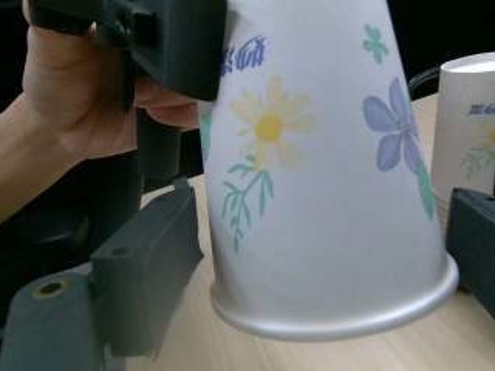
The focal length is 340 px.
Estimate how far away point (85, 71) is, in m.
0.179
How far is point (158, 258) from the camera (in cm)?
7.2
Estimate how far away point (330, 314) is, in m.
0.072
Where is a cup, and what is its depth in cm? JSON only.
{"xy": [336, 266], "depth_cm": 7.2}
